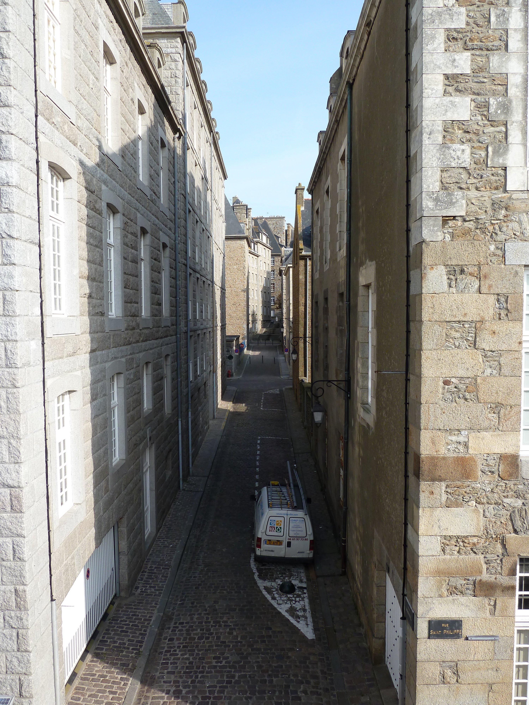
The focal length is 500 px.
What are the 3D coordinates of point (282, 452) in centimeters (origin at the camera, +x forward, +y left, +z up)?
(2214, -79, -438)

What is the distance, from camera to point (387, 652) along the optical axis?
8.20m

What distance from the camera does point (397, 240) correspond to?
23.3 feet

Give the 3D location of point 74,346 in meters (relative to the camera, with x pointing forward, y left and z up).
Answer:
(7.65, 2.89, 0.10)

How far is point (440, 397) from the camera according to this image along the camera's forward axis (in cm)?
606

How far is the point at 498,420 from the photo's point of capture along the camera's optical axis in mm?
6082

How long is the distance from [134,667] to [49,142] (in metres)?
8.46

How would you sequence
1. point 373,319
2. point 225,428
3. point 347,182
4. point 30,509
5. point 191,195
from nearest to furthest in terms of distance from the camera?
point 30,509 → point 373,319 → point 347,182 → point 191,195 → point 225,428

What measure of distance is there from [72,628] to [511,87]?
9761 mm

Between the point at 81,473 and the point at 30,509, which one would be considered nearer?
the point at 30,509

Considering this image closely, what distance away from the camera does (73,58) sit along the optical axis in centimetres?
769

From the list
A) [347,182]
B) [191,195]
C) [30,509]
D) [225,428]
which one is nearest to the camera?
[30,509]

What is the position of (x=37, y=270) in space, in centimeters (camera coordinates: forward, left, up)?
(632, 284, 103)

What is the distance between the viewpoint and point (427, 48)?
5867 millimetres

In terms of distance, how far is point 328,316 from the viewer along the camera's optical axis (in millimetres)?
15641

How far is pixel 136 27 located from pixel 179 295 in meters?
8.47

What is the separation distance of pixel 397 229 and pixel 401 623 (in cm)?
545

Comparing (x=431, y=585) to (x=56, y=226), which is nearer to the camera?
(x=431, y=585)

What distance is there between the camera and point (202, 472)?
1922 cm

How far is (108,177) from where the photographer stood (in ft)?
31.2

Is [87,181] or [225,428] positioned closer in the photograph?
[87,181]

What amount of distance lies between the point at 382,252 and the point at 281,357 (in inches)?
2118

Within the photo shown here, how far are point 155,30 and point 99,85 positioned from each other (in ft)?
31.7
